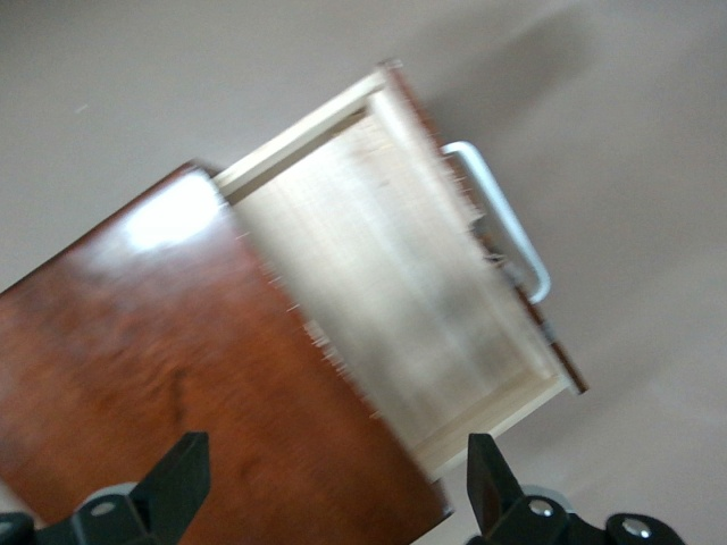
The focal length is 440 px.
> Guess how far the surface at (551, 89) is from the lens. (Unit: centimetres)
51.9 cm
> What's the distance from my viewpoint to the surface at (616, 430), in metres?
0.601 m
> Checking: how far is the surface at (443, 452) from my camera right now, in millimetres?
405 mm
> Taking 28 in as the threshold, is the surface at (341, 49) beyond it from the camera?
No
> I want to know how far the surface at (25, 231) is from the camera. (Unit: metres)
0.495 m
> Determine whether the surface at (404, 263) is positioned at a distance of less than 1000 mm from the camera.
Yes
